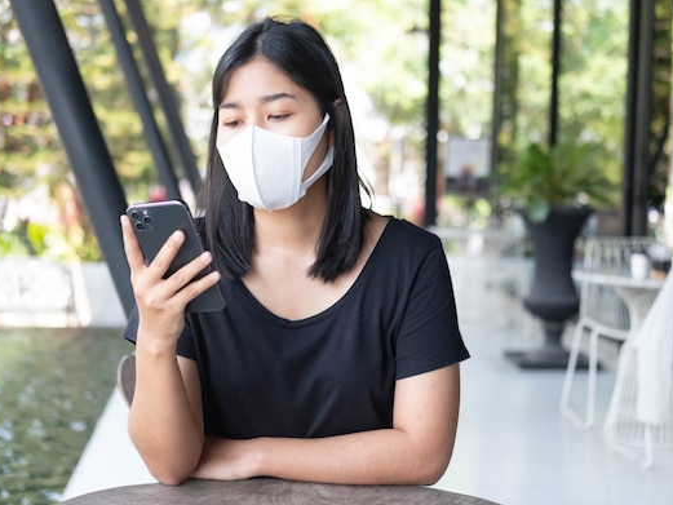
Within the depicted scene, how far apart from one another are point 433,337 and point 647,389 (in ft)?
8.81

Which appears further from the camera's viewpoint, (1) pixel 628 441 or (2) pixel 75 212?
(2) pixel 75 212

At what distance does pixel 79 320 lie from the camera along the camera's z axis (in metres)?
7.28

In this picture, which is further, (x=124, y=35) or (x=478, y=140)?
(x=478, y=140)

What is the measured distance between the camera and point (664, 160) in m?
6.75

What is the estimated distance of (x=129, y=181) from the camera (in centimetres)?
794

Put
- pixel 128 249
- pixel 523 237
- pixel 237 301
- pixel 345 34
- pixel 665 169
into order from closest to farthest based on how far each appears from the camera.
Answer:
pixel 128 249, pixel 237 301, pixel 665 169, pixel 523 237, pixel 345 34

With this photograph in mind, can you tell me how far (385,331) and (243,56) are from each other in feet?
1.43

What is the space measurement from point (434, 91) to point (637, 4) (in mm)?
1668

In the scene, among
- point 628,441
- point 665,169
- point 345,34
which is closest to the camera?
point 628,441

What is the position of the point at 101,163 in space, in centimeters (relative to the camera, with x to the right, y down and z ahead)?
(-48, -18, 202)

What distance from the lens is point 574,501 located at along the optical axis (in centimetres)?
342

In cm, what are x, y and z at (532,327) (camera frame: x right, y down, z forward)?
(147, 56, 741)

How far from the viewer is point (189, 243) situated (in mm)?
1167

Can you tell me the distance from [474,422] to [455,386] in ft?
10.8

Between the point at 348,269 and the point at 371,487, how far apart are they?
0.32m

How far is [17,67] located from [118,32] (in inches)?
20.2

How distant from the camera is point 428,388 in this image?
4.47 ft

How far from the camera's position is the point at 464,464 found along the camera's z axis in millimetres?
3878

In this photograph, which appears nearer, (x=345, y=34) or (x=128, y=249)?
(x=128, y=249)

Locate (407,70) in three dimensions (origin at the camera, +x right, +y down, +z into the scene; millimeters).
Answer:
(690, -1770, 9596)

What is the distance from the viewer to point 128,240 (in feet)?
3.84

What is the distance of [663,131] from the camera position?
6.87 meters
